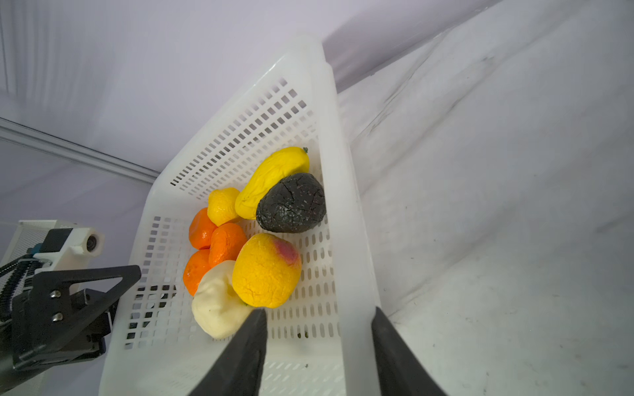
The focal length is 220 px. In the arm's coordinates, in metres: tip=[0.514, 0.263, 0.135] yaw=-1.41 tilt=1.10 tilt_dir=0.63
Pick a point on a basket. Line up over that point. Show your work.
Basket: at (280, 113)
Spot straight below the gripper: (405, 312)
Gap right in the picture ~ -0.070 m
Gap up in the picture ~ 0.175 m
Picture right, in the arm's axes = (cos(yaw), sin(yaw)) = (cos(-1.41), sin(-1.41)) = (0.160, -0.987)
Picture up, in the arm's axes = (-sin(yaw), cos(yaw)) = (0.987, 0.160)
Move = gap right * picture right + gap up * picture up = -0.070 * (0.160, -0.987) + 0.175 * (0.987, 0.160) = (0.162, 0.097) m
Target = tip + move = (0.514, 0.263) + (0.162, 0.097) = (0.676, 0.360) m
Distance to move = sqrt(0.162**2 + 0.097**2) = 0.189 m
Lined up already (within 0.02 m)? 0.189 >= 0.02, so no
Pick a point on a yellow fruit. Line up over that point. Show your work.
Yellow fruit: at (267, 270)
Spot straight below the gripper: (405, 312)
Gap right in the picture ~ -0.093 m
Gap up in the picture ~ 0.031 m
Picture right, in the arm's axes = (cos(yaw), sin(yaw)) = (cos(-1.41), sin(-1.41)) = (0.160, -0.987)
Picture up, in the arm's axes = (-sin(yaw), cos(yaw)) = (0.987, 0.160)
Move = gap right * picture right + gap up * picture up = -0.093 * (0.160, -0.987) + 0.031 * (0.987, 0.160) = (0.016, 0.097) m
Target = tip + move = (0.514, 0.263) + (0.016, 0.097) = (0.530, 0.360) m
Distance to move = sqrt(0.016**2 + 0.097**2) = 0.098 m
Lined up already (within 0.02 m)? 0.098 >= 0.02, so no
